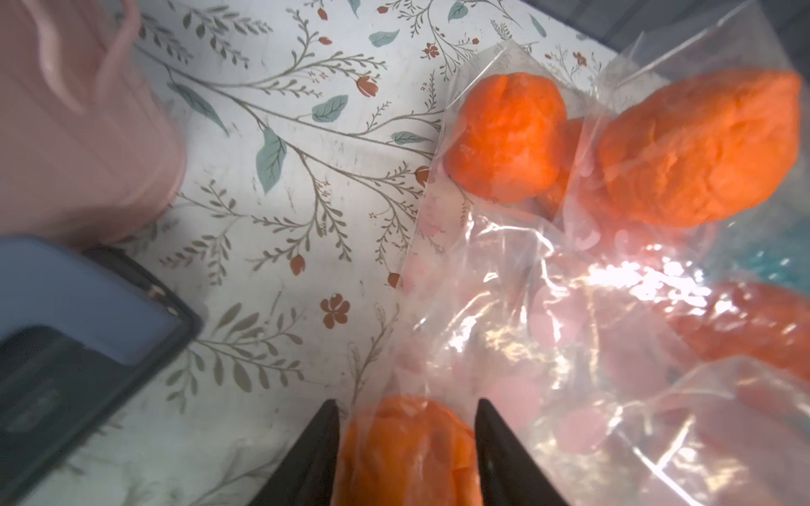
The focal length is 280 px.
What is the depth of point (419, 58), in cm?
22.8
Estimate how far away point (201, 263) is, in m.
0.141
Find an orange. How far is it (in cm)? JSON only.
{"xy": [696, 155], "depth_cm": 11.2}
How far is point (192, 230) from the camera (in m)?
0.144
